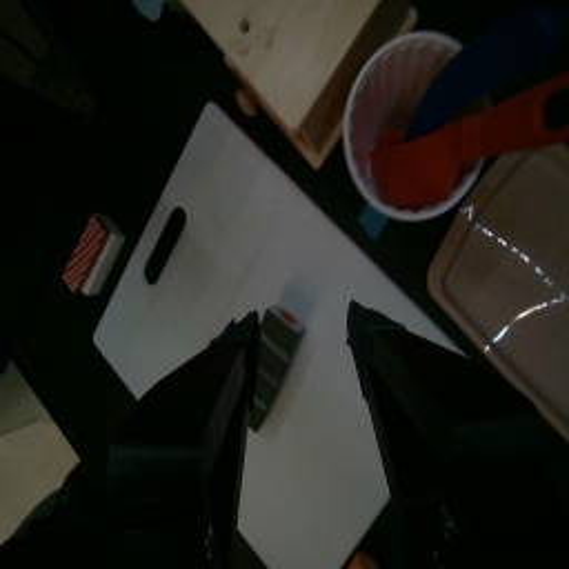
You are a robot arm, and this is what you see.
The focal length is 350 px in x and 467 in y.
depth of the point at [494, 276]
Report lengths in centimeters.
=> Approx. 32.8 cm
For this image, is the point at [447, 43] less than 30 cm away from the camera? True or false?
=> True
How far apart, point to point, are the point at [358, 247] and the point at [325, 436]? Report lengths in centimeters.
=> Approx. 15.2 cm
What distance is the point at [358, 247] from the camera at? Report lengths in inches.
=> Approx. 14.2 in
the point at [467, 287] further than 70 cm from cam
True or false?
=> False
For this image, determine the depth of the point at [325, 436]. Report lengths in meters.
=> Approx. 0.365 m
